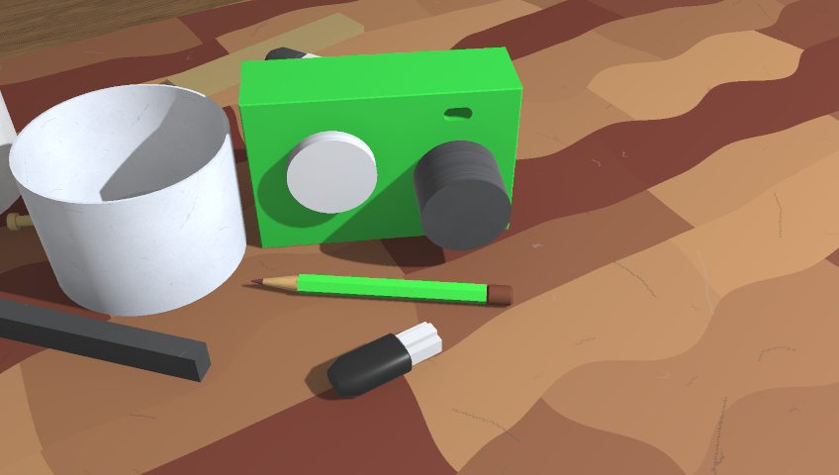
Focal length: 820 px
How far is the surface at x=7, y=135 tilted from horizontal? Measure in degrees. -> 90°
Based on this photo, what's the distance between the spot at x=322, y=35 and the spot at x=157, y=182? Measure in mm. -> 170 mm
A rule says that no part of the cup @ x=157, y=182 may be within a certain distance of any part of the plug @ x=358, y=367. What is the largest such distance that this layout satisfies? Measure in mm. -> 71 mm
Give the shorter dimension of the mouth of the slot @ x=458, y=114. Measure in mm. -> 6 mm
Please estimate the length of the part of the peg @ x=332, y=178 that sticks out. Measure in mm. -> 7 mm
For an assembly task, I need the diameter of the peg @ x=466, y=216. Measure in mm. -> 37 mm
